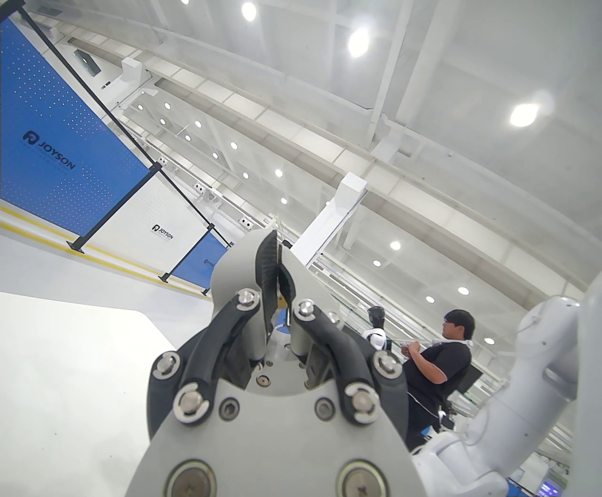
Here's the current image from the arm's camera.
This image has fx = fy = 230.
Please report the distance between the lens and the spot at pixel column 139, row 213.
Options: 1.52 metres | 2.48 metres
2.48 metres

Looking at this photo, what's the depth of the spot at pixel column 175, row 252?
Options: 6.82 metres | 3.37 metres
3.37 metres

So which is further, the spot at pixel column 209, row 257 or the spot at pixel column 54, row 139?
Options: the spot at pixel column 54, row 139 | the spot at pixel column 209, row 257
the spot at pixel column 209, row 257

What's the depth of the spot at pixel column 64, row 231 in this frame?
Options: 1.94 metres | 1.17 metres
1.94 metres

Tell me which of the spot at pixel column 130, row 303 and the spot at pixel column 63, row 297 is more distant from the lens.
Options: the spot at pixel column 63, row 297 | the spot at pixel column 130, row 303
the spot at pixel column 130, row 303

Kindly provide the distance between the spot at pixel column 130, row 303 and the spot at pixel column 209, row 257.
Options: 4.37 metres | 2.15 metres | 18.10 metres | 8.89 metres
2.15 metres

